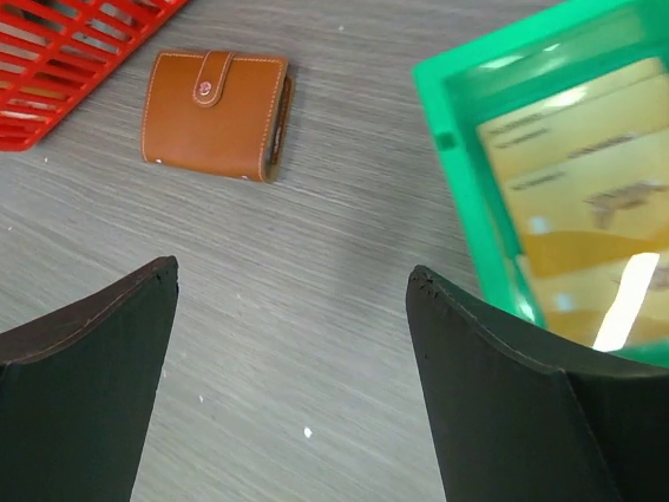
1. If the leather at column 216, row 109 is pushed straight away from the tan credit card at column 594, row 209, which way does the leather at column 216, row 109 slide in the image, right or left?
Left.
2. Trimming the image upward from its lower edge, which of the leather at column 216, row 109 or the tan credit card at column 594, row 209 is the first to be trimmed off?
The tan credit card.
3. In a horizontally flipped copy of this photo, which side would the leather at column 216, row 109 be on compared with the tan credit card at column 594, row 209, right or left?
Right.
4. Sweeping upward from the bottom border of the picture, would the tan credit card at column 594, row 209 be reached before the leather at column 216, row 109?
Yes.
